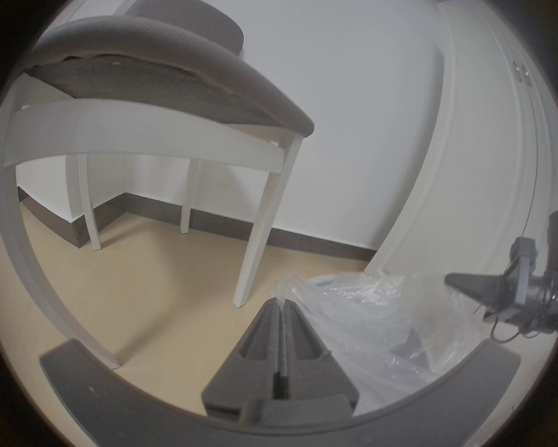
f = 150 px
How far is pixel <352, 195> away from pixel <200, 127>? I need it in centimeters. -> 69.2
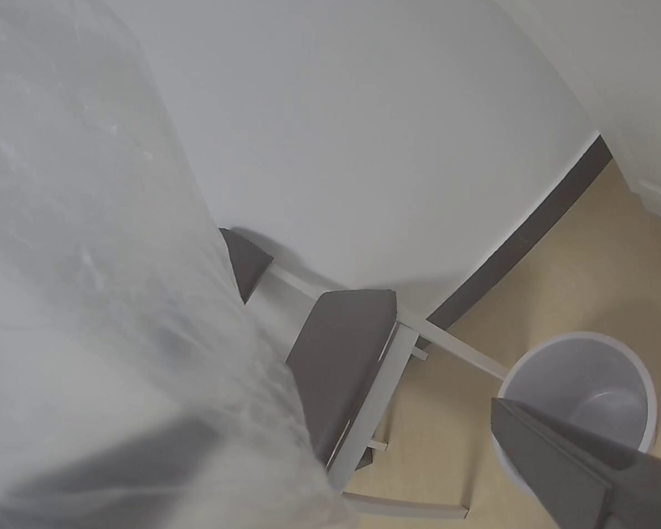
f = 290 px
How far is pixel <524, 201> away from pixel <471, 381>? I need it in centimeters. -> 51.5
